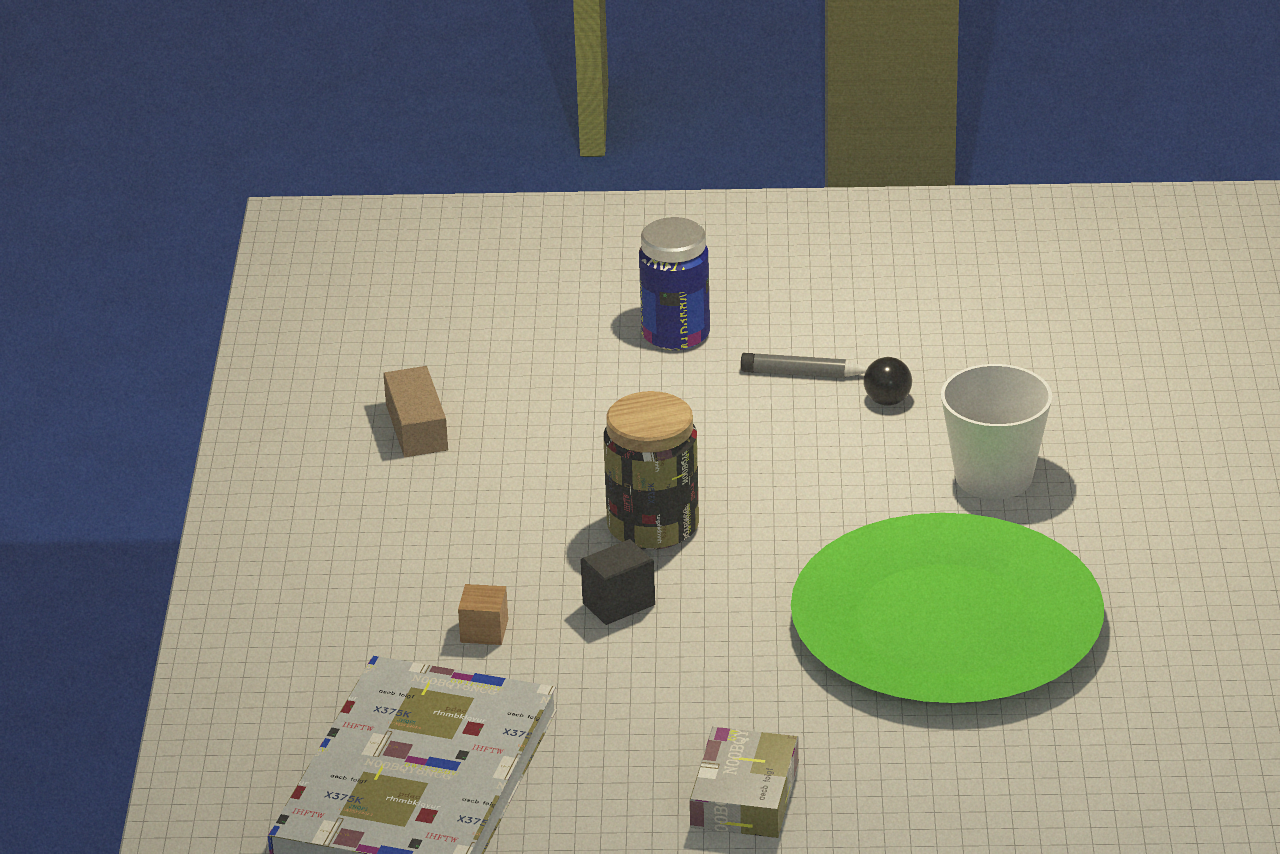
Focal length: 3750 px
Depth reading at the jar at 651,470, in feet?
9.9 feet
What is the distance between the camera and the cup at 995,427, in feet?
10.0 feet
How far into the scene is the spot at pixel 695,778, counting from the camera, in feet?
9.3 feet
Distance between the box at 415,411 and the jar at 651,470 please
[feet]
0.9 feet
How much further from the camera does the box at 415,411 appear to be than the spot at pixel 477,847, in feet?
1.4 feet
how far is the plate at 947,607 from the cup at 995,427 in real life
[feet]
0.5 feet
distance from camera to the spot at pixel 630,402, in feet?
10.0 feet
